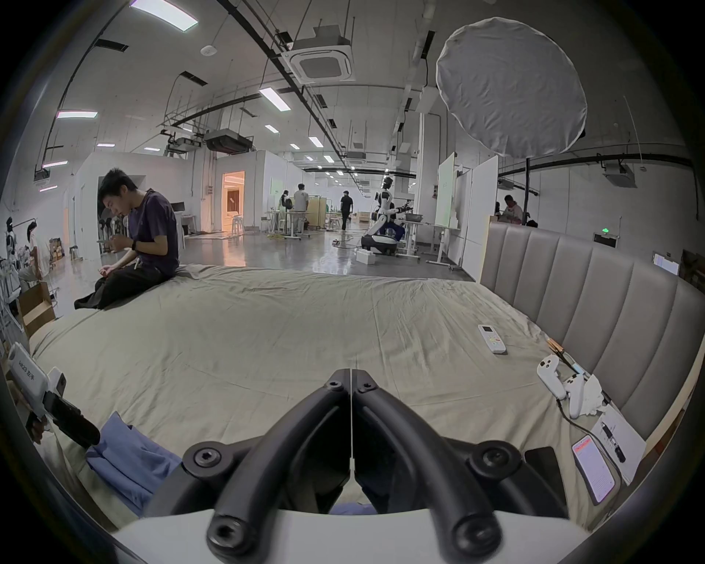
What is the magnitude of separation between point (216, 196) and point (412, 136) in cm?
716.5

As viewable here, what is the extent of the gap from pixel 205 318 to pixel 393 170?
7.30m

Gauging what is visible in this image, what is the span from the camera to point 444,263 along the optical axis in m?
3.88

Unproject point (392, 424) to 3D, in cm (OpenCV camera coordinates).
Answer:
(1.4, 4.9, 6.1)

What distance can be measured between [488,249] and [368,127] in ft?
23.69

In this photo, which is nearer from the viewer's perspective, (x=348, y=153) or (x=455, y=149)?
(x=455, y=149)

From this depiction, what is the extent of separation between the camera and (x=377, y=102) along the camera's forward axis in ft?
15.92

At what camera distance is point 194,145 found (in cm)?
473.3

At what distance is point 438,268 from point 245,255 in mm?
3611

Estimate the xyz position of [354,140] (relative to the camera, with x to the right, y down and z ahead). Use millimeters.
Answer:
(71, -5120, 6391)

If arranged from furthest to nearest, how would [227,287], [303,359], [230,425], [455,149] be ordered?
1. [455,149]
2. [227,287]
3. [303,359]
4. [230,425]

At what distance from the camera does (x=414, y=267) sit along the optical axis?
131.14 inches

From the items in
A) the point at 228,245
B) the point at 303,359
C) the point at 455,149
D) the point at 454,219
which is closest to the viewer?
the point at 303,359

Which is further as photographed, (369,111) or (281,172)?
(281,172)

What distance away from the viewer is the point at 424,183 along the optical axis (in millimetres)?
5177

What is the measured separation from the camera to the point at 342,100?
494.1 centimetres

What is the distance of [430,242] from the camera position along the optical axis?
5303 millimetres

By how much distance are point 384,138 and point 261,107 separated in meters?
4.35

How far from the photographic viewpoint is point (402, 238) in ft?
16.67

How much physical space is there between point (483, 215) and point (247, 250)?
14.237 feet

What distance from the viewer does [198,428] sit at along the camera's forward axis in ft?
0.70

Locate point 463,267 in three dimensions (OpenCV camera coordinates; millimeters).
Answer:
(1883, -259, 3228)

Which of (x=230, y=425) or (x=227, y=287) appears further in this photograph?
(x=227, y=287)
